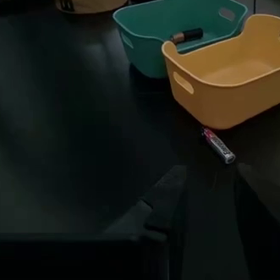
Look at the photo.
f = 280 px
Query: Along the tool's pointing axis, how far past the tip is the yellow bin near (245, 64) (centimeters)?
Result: The remaining forward travel before the fingers are even with the yellow bin near (245, 64) is 26.2 cm.
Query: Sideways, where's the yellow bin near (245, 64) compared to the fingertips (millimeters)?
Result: Measured sideways from the fingers, the position of the yellow bin near (245, 64) is 74 mm right.
